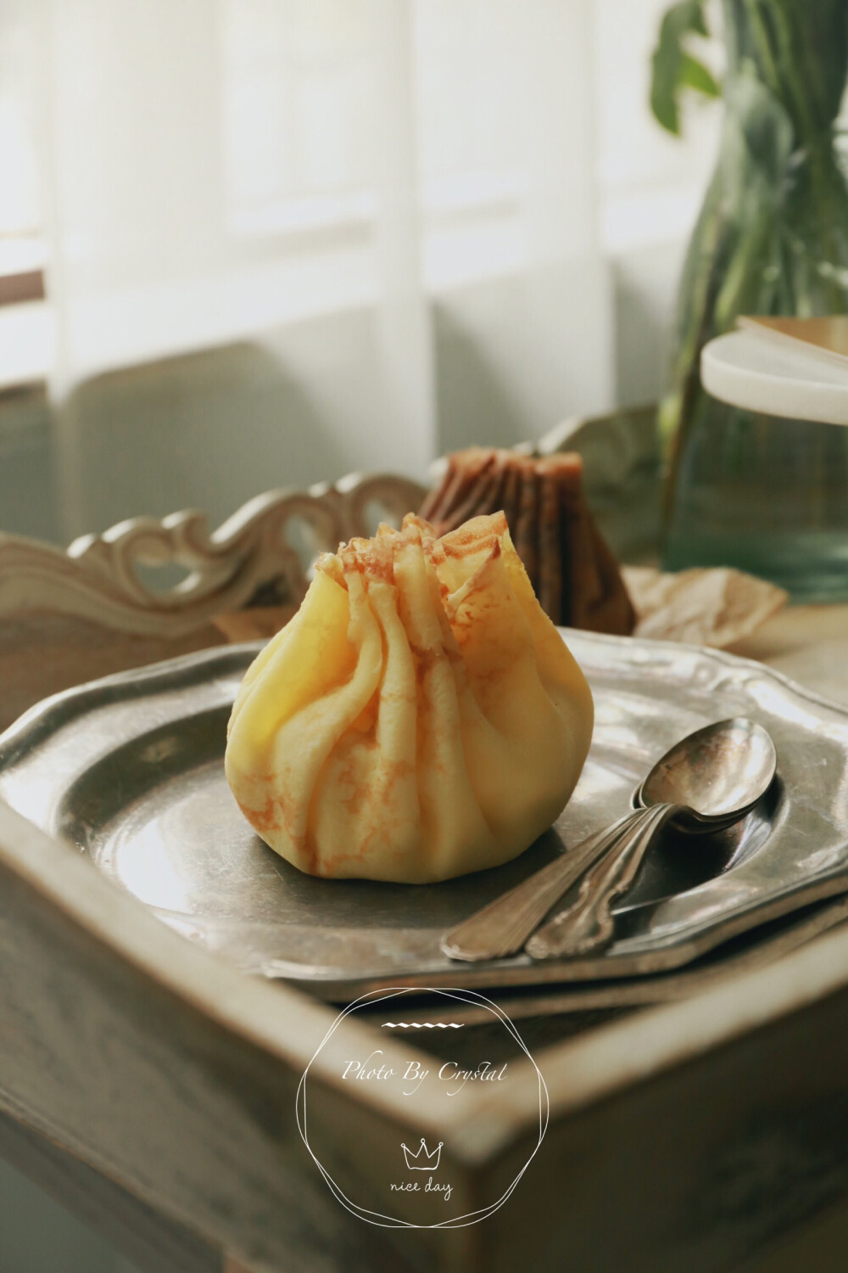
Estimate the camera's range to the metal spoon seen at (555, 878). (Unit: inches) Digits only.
18.4
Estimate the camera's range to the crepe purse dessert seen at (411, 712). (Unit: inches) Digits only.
20.5
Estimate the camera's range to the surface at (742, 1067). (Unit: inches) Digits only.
15.5
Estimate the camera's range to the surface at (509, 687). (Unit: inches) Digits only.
21.1
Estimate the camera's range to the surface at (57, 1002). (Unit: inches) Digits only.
16.9
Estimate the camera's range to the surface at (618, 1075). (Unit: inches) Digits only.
14.9
